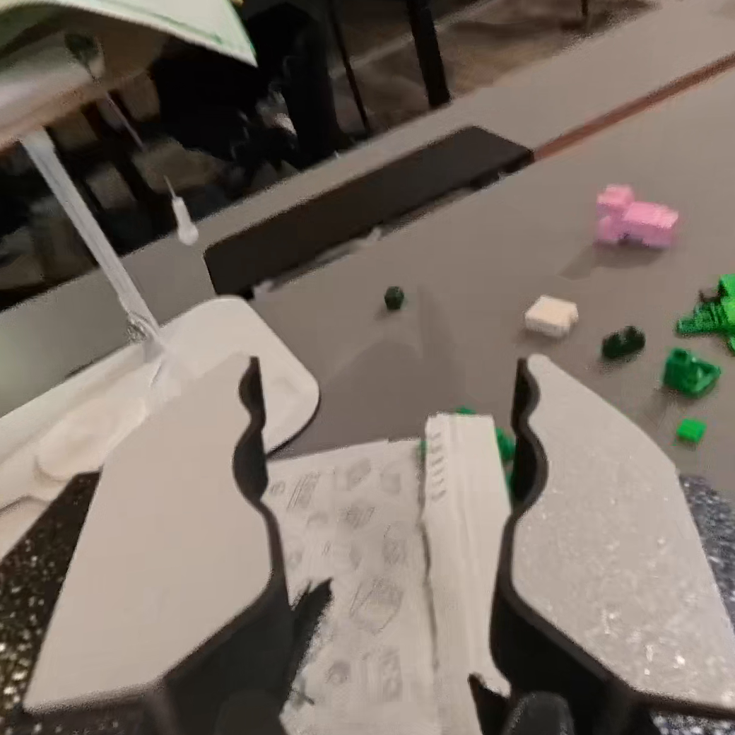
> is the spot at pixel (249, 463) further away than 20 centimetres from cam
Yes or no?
no
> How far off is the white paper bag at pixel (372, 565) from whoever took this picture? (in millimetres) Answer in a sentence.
The white paper bag at pixel (372, 565) has a depth from the camera of 203 millimetres.
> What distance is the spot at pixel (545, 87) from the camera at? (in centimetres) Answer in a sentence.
The distance between the lens and the spot at pixel (545, 87) is 50.9 centimetres.
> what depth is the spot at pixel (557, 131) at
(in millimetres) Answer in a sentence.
In camera coordinates, the spot at pixel (557, 131) has a depth of 439 millimetres.
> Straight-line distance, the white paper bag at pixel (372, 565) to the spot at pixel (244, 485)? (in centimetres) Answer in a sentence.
As the crow flies, the white paper bag at pixel (372, 565) to the spot at pixel (244, 485) is 12.3 centimetres.
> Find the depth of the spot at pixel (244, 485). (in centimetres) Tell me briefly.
The depth of the spot at pixel (244, 485) is 9.4 centimetres.
